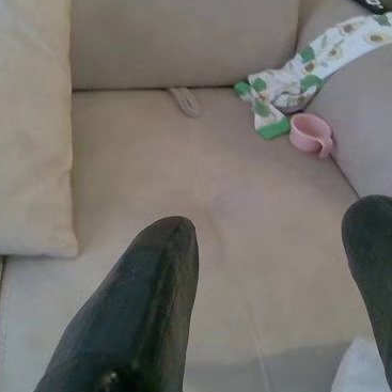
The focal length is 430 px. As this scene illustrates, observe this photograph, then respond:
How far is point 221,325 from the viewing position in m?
0.534

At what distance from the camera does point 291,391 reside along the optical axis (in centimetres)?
49.4

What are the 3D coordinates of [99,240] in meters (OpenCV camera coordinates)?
(-0.129, 0.061, 0.597)

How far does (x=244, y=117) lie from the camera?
849 mm

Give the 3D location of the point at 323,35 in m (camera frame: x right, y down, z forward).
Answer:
(0.258, -0.324, 0.847)

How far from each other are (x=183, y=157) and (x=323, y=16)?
1.487 feet

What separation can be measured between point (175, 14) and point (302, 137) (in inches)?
13.67

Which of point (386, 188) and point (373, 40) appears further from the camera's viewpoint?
point (373, 40)

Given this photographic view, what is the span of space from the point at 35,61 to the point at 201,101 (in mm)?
353

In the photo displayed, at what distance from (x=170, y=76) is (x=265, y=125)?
0.748 ft

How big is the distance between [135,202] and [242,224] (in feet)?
0.530

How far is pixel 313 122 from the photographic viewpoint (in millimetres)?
809

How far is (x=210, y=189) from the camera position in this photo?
2.282 ft

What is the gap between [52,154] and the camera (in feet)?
1.928

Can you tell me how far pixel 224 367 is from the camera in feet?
1.650

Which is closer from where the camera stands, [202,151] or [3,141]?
[3,141]

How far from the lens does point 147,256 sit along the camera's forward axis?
76 millimetres

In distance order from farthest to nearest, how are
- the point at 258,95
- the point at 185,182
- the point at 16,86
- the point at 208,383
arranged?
the point at 258,95, the point at 185,182, the point at 16,86, the point at 208,383

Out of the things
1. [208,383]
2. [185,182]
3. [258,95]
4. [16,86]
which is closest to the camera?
[208,383]

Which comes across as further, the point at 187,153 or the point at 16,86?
the point at 187,153

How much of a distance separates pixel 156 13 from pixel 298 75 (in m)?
0.305

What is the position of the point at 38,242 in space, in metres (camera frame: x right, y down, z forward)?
(-0.194, 0.057, 0.552)

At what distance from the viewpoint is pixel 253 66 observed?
2.981 feet
